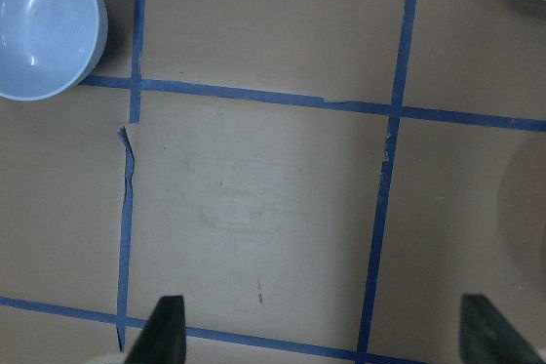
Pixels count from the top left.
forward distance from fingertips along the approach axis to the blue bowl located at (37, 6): 27.3 cm
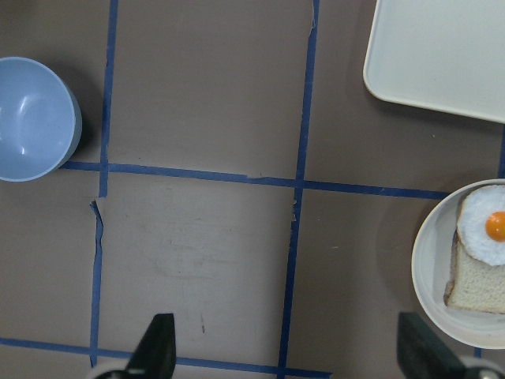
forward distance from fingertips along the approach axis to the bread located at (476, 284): 26.1 cm
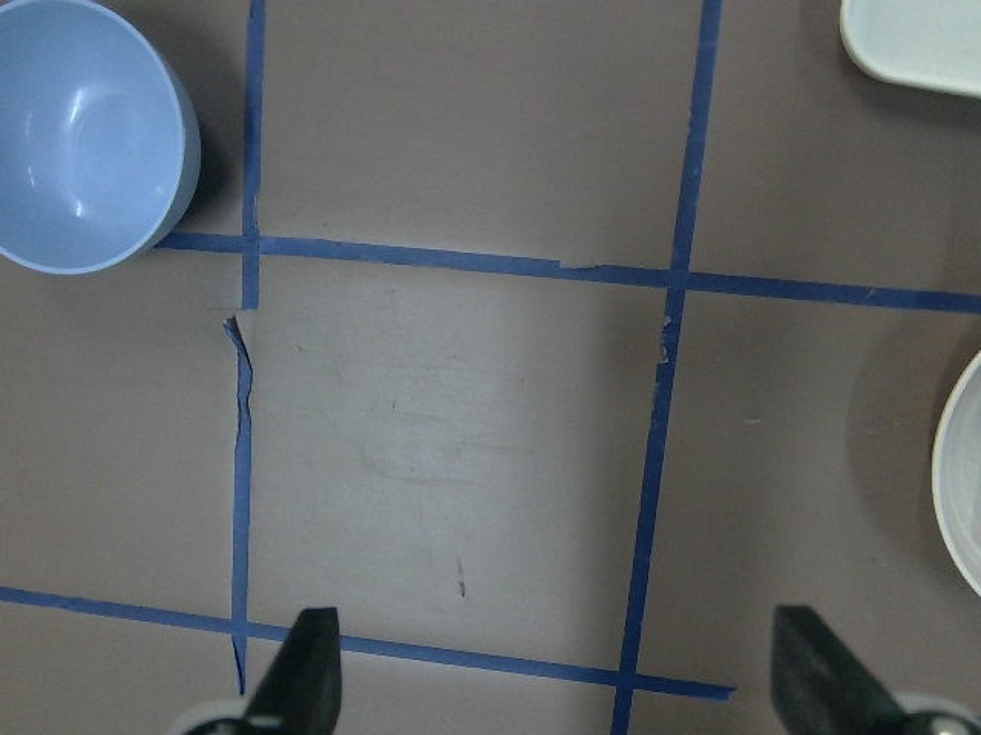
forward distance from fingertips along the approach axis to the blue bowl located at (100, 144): 25.6 cm
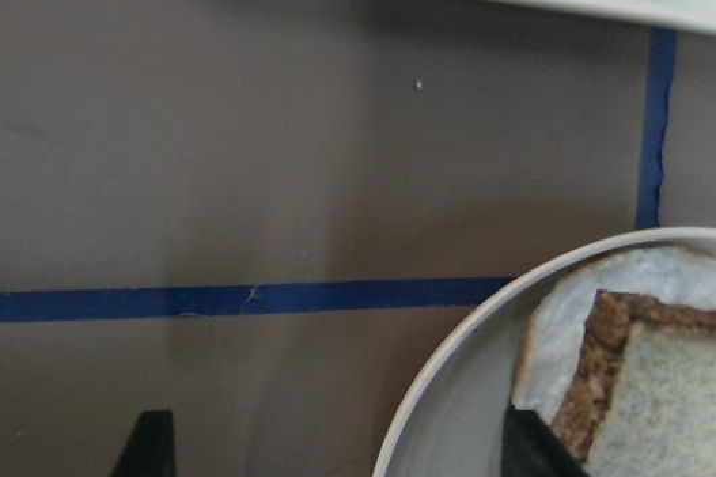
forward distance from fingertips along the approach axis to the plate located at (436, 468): 5.1 cm
